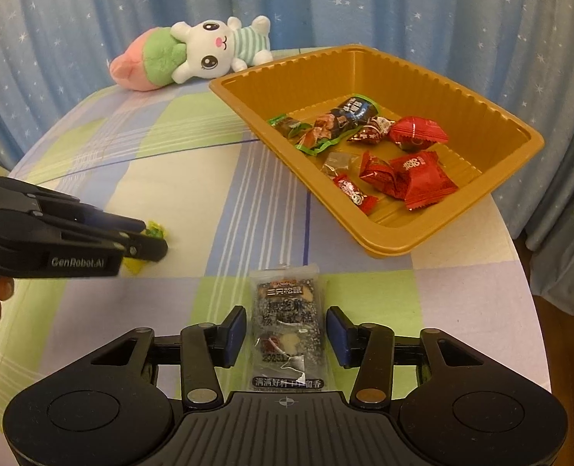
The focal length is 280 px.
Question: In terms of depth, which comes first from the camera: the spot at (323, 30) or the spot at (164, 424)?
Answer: The spot at (164, 424).

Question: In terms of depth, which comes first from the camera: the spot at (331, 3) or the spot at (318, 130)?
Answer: The spot at (318, 130).

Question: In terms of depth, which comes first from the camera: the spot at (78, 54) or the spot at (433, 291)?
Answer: The spot at (433, 291).

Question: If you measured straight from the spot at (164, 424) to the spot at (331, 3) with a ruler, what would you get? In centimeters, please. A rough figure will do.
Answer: 74 centimeters.

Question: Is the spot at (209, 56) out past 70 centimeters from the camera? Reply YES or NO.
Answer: NO.

